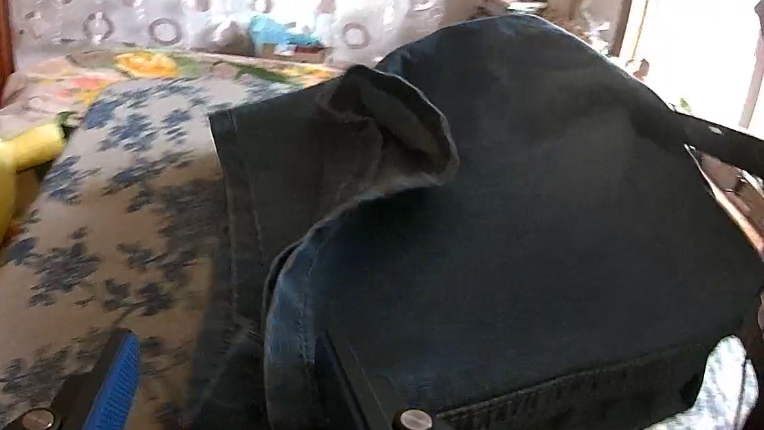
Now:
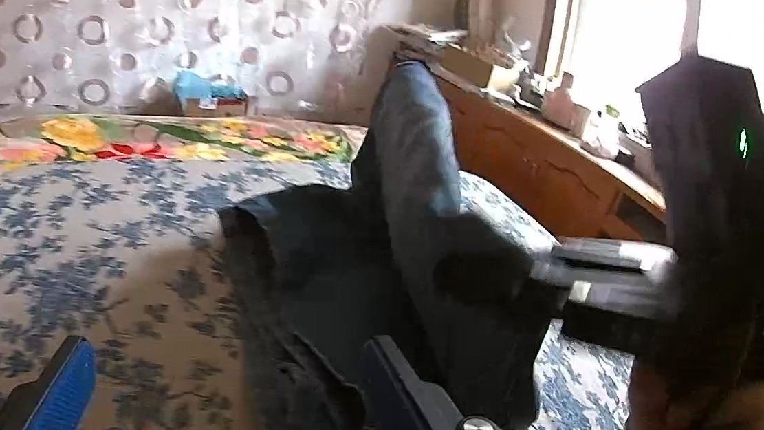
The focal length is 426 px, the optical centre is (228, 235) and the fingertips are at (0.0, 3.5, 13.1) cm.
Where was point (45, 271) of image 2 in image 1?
[173, 188]
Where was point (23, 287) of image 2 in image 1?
[148, 205]
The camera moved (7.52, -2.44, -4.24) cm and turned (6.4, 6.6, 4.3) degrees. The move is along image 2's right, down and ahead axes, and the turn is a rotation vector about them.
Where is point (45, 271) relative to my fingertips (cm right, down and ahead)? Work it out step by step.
Same point in image 1: (173, 188)
Lens distortion: too large to triangulate
Depth by eye ≈ 31.1 cm
Right of the camera ≈ -14.4 cm
Down from the camera ≈ 2.8 cm
Offset = (right, down, depth) - fingertips = (-14.4, 2.8, 31.1) - (0.0, 3.5, 13.1) = (-14.4, -0.7, 18.0) cm
Between the fingers? no
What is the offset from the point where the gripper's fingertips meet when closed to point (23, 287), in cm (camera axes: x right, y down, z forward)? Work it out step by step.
Same point in image 1: (148, 205)
Lens distortion: too large to triangulate
Depth by eye ≈ 29.2 cm
Right of the camera ≈ -15.4 cm
Down from the camera ≈ 3.9 cm
Offset = (right, down, depth) - fingertips = (-15.4, 3.9, 29.2) - (0.0, 3.5, 13.1) = (-15.4, 0.4, 16.1) cm
Between the fingers? no
